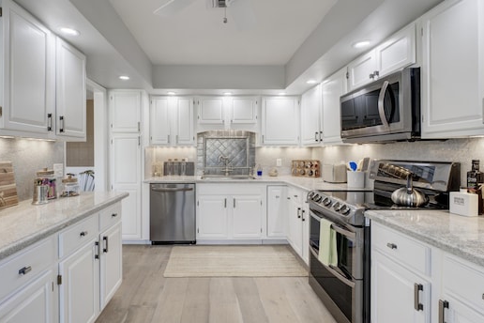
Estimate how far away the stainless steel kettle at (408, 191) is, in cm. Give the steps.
Endpoints: (407, 174), (426, 204)
Real size ≈ 24.8 cm
Apparent size = √((426 − 407)² + (204 − 174)²) = 36 px
Focal length ≈ 270 px
Depth = focal length × real size / apparent size = 270 × 24.8 / 36 = 186.0 cm
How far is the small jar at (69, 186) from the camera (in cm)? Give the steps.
Endpoints: (69, 173), (69, 196)
Real size ≈ 20.3 cm
Apparent size = 196 − 173 = 23 px
Depth = focal length × real size / apparent size = 270 × 20.3 / 23 = 238.3 cm
